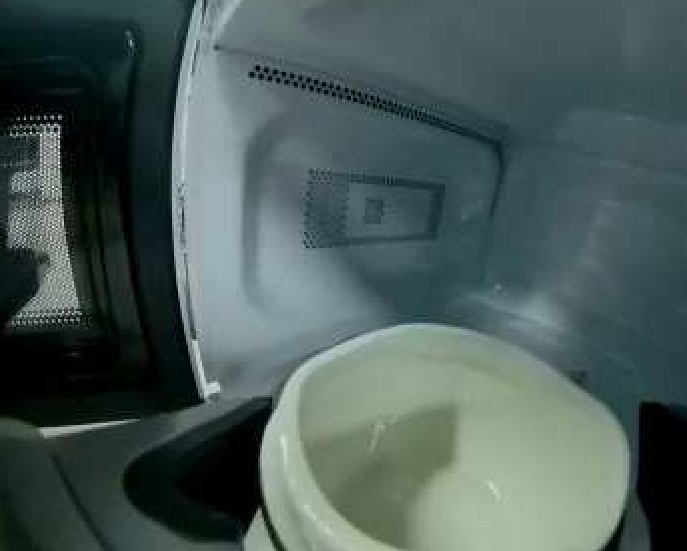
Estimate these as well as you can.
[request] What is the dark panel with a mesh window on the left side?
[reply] It looks like the open door of a microwave.
[request] How far is point column 573, row 189 to point column 357, row 295? [meters]
[reply] 0.211 m.
[request] In terms of distance to the camera, which is greater: point column 263, row 59 or point column 513, row 215?
[reply] Point column 513, row 215.
[request] What's the distance between point column 315, row 115 and the back wall at column 679, row 233? [meters]
[reply] 0.273 m.
[request] Which is the more faraway one, point column 573, row 189 or the back wall at column 679, row 233?
[reply] Point column 573, row 189.
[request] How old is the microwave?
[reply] I can't tell the microwave's age from this photo.
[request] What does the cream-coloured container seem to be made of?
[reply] It seems to be made of glazed ceramic.
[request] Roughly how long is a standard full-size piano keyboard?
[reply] A standard 88-key piano keyboard is about 1.2 metres long.
